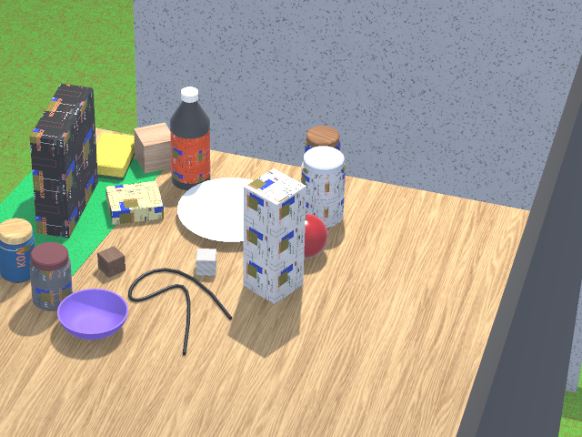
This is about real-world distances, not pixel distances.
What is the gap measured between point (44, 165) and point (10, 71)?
1.802 m

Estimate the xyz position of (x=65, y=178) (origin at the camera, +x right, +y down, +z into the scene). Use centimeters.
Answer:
(-37.5, -6.6, 307.9)

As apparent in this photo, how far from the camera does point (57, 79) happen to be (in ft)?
15.727

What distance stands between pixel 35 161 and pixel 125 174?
26.5 cm

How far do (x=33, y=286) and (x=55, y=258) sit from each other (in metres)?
0.066

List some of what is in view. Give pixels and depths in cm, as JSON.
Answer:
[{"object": "block", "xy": [111, 261], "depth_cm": 305.6}, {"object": "bottle", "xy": [189, 141], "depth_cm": 321.1}]

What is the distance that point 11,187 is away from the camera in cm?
441.3

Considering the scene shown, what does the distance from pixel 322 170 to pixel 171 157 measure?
0.987ft

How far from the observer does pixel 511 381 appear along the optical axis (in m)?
2.312

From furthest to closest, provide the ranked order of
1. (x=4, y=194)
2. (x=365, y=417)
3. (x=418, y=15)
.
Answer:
(x=4, y=194) → (x=418, y=15) → (x=365, y=417)

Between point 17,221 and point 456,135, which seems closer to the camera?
point 17,221

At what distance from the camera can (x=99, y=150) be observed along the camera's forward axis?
331.3cm

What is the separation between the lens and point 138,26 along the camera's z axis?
3660 mm

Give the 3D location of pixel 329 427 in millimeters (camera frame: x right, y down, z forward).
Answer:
(58, 315, 2798)

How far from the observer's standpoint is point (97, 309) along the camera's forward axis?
2.995 metres

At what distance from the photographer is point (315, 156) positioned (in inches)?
123.76

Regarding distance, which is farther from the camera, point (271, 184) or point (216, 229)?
point (216, 229)

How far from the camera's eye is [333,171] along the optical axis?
3.123 metres
